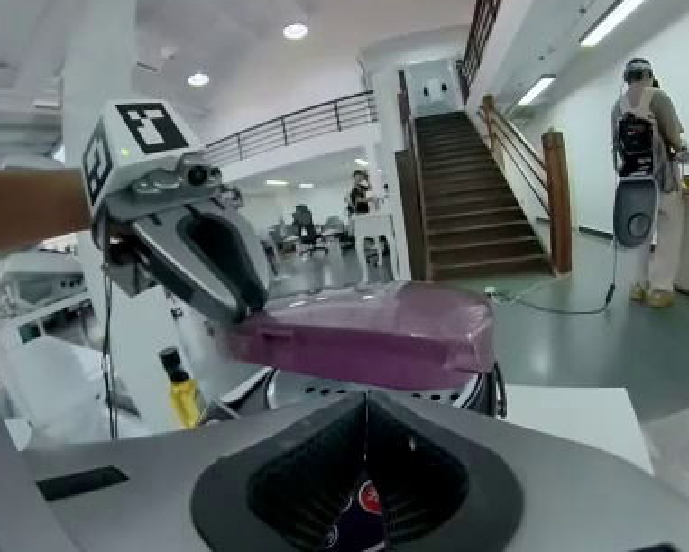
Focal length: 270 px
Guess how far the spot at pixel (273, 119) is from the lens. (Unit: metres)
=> The spot at pixel (273, 119) sits about 6.32 m away.
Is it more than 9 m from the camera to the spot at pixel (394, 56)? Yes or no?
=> no
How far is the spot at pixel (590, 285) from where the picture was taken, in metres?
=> About 1.70 m.
